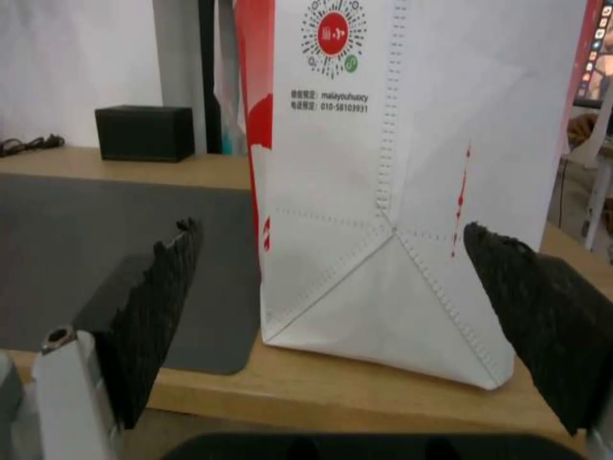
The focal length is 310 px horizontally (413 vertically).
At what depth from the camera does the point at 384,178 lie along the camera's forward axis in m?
0.216

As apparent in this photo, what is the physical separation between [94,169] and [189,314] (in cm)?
57.3

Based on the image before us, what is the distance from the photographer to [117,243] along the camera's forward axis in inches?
17.47

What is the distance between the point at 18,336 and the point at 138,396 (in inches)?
12.69

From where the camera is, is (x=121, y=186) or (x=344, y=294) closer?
(x=344, y=294)

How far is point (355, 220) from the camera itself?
227mm

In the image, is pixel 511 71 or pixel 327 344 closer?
pixel 511 71

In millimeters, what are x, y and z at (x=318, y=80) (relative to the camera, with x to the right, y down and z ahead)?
(9, -78, 216)

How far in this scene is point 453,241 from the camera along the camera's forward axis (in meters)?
0.215

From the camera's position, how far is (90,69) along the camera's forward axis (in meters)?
0.858

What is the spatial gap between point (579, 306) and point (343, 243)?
0.535ft

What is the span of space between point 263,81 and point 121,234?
0.345 metres

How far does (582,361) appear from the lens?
73mm

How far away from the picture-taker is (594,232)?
1.232 meters

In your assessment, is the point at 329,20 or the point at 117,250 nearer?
the point at 329,20

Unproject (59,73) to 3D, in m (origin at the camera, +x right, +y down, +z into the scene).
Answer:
(-0.691, -0.330, 0.872)

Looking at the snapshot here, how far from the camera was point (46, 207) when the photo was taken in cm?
52.7

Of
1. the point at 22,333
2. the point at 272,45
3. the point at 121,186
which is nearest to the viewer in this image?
the point at 272,45

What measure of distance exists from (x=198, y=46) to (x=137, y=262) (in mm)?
1056

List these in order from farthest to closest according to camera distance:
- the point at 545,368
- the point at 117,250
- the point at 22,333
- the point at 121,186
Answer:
the point at 121,186 > the point at 117,250 > the point at 22,333 > the point at 545,368

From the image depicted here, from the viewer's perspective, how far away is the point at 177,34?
89.4 centimetres

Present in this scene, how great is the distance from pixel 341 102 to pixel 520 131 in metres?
0.113

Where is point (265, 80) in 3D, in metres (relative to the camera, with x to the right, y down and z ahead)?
(-0.030, -0.084, 0.233)
